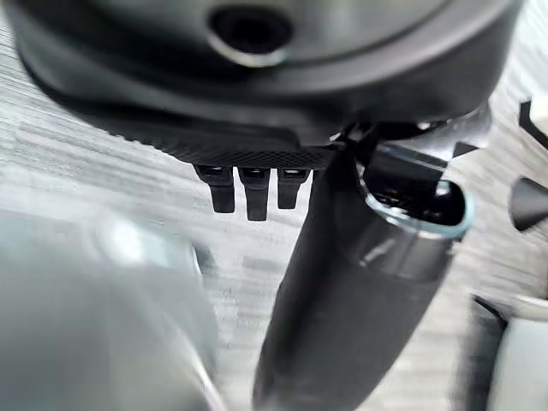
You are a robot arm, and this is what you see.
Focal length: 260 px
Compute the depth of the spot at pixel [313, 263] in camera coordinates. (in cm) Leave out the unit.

7.1

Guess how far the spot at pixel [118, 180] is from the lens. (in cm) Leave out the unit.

51.4

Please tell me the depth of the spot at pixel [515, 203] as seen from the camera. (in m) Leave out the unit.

1.036

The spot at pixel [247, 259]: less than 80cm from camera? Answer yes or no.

yes

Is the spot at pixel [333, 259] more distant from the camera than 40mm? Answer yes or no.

yes

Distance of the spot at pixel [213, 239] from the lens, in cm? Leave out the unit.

58.3

